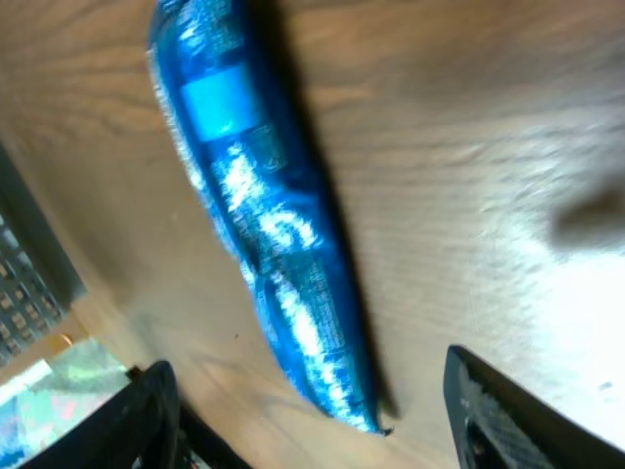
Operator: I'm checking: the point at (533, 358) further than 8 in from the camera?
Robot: nope
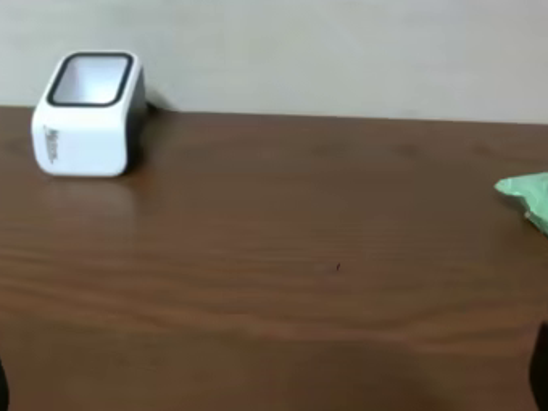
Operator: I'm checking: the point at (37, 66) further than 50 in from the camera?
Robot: nope
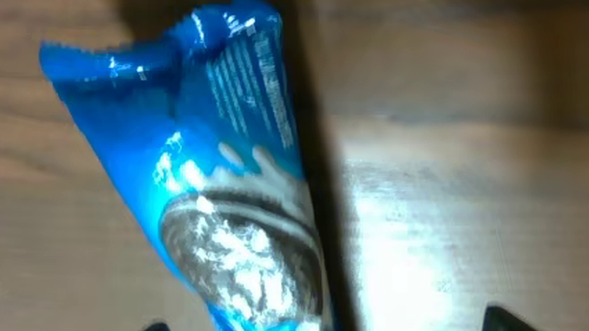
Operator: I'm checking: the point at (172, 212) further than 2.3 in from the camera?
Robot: yep
